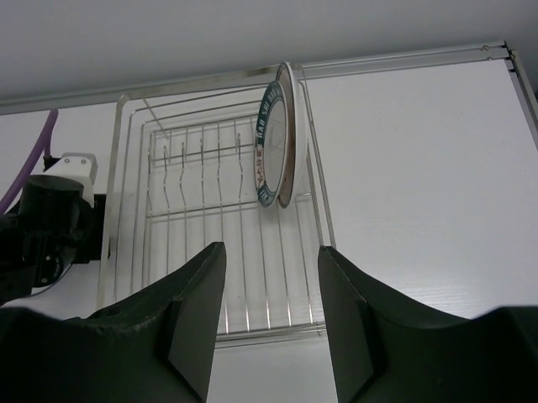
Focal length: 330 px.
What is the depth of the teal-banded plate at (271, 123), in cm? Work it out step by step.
True size ≈ 17.9 cm
Opposite edges: (271, 82), (271, 205)
Size in pixels = 205 - 82 = 123 px
Depth = focal length · true size / size in pixels = 330 · 17.9 / 123 = 48.0 cm
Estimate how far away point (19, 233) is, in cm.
33.4
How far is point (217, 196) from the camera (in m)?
0.57
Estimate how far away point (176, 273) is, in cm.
10.7
